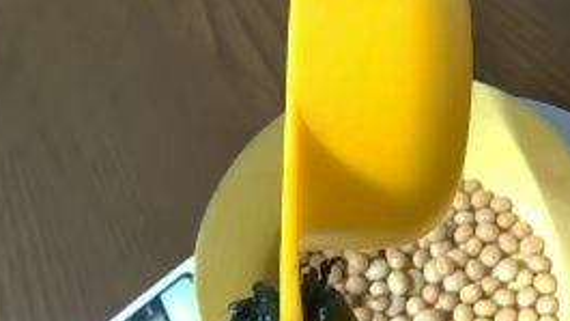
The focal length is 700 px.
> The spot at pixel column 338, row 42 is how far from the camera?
0.101 meters
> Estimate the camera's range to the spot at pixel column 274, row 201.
0.250 meters
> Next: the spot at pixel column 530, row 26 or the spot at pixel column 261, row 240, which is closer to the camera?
the spot at pixel column 261, row 240
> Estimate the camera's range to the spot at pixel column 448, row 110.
0.105 meters
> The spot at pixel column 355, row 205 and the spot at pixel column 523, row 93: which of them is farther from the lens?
the spot at pixel column 523, row 93
